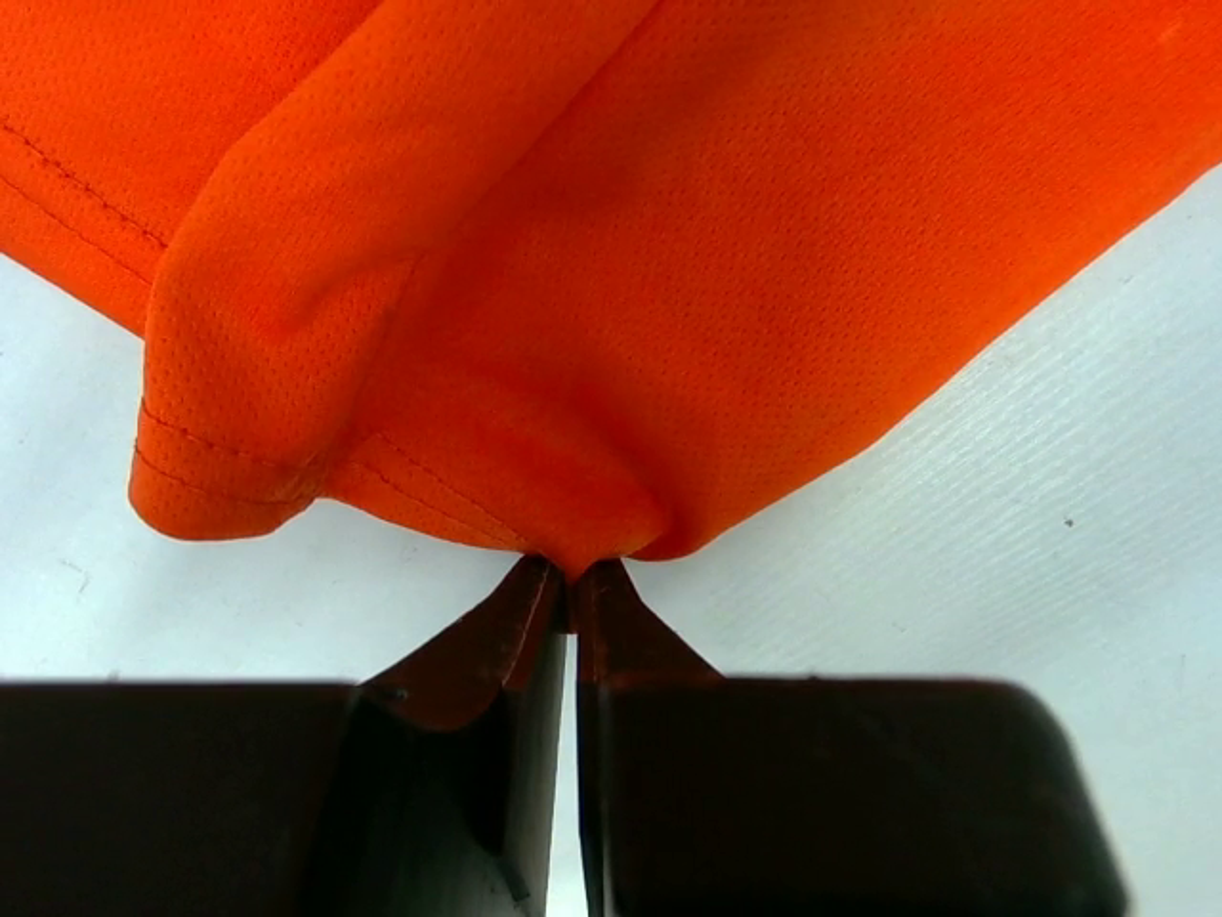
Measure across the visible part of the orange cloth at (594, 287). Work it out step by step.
True span ≈ 16.1 cm
Endpoints: (60, 287), (1058, 287)
Span in pixels = 1058 − 60 = 998 px
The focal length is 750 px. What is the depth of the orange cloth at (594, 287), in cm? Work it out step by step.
Depth = focal length × true span ÷ span in pixels = 750 × 16.1 ÷ 998 = 12.1 cm
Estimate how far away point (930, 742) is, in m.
0.03
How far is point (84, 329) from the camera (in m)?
0.13
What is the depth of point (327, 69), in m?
0.10
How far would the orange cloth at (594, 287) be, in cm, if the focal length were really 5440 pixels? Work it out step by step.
Depth = focal length × true span ÷ span in pixels = 5440 × 16.1 ÷ 998 = 87.8 cm
